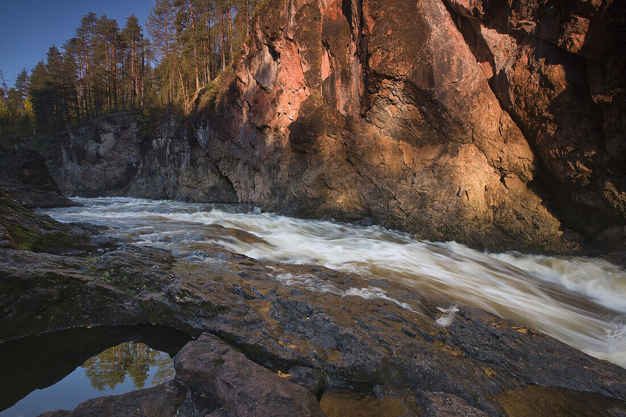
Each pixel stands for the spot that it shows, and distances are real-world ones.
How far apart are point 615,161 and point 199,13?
30892 mm

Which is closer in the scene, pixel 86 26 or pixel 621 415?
pixel 621 415

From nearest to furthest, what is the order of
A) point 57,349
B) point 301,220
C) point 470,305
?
point 57,349 < point 470,305 < point 301,220

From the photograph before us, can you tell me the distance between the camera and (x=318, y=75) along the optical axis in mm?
13242

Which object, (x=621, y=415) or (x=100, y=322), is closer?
(x=621, y=415)

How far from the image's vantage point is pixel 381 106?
35.2 ft

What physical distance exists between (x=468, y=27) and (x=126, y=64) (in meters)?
40.1

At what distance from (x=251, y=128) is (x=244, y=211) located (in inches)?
192

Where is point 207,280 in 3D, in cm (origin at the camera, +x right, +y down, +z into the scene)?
(-141, 96, 380)

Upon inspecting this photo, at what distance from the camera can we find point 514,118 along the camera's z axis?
28.1ft

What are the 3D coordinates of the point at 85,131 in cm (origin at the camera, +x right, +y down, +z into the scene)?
(-2277, -767, 2850)

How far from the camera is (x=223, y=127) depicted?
18797mm

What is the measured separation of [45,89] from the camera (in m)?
37.0

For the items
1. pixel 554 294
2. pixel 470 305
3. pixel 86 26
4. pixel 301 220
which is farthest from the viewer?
pixel 86 26

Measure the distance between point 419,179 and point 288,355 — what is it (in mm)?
8950

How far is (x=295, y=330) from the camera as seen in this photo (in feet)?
9.70

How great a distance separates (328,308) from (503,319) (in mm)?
2513

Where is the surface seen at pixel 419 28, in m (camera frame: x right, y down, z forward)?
(3.57, -6.08, 9.61)

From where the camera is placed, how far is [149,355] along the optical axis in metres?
2.59

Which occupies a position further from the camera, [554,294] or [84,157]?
[84,157]

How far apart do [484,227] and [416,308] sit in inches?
260

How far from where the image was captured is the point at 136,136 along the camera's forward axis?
91.5 feet

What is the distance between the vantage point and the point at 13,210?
17.1 feet
